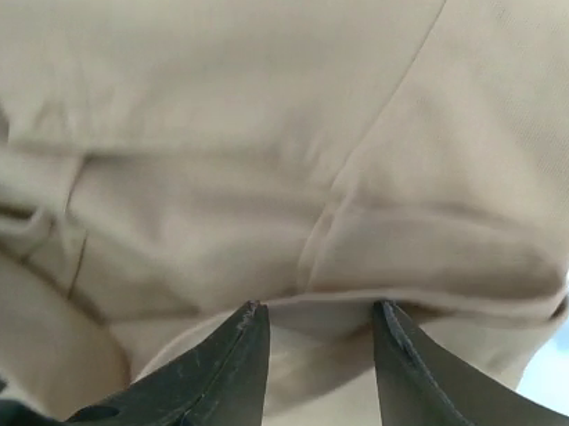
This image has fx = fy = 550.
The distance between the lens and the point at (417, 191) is 0.16 m.
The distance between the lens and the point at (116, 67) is 0.16 m.
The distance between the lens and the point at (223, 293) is 0.18 m.
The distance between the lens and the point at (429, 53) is 0.15 m.
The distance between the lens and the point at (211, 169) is 0.17 m.
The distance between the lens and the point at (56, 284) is 0.20 m.
